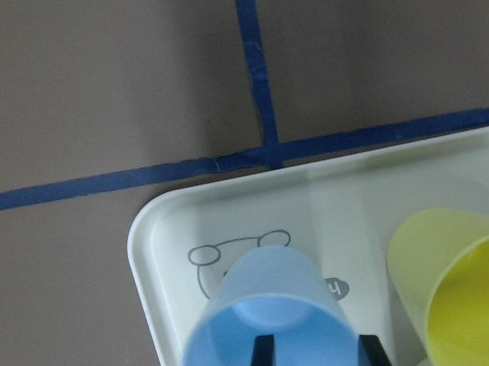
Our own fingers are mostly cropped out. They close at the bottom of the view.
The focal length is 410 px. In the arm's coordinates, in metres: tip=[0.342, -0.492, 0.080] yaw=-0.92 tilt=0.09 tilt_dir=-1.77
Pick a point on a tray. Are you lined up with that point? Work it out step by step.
Tray: pixel (150, 265)
Where the gripper would land: (298, 285)
Error right in the image ≈ -0.084 m
Error up in the image ≈ 0.017 m
Image right, in the arm's axes = (cos(yaw), sin(yaw)) = (cos(-0.92), sin(-0.92)) = (0.606, -0.796)
Image up, in the arm's axes = (-sin(yaw), cos(yaw)) = (0.796, 0.606)
Move = error right * image right + error up * image up = -0.084 * (0.606, -0.796) + 0.017 * (0.796, 0.606) = (-0.037, 0.077) m
Target = tip + move = (0.342, -0.492) + (-0.037, 0.077) = (0.305, -0.415) m
Distance to move = sqrt((-0.037)^2 + 0.077^2) = 0.085 m
Lined up (within 0.02 m)? 0.085 >= 0.02, so no
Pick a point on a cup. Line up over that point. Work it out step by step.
Cup: pixel (274, 304)
Where the gripper would land: (298, 285)
Error right in the image ≈ -0.015 m
Error up in the image ≈ -0.008 m
Image right, in the arm's axes = (cos(yaw), sin(yaw)) = (cos(-0.92), sin(-0.92)) = (0.606, -0.796)
Image up, in the arm's axes = (-sin(yaw), cos(yaw)) = (0.796, 0.606)
Move = error right * image right + error up * image up = -0.015 * (0.606, -0.796) + (-0.008) * (0.796, 0.606) = (-0.015, 0.007) m
Target = tip + move = (0.342, -0.492) + (-0.015, 0.007) = (0.327, -0.485) m
Distance to move = sqrt((-0.015)^2 + 0.007^2) = 0.017 m
Lined up already (within 0.02 m)? 0.017 < 0.02, so yes
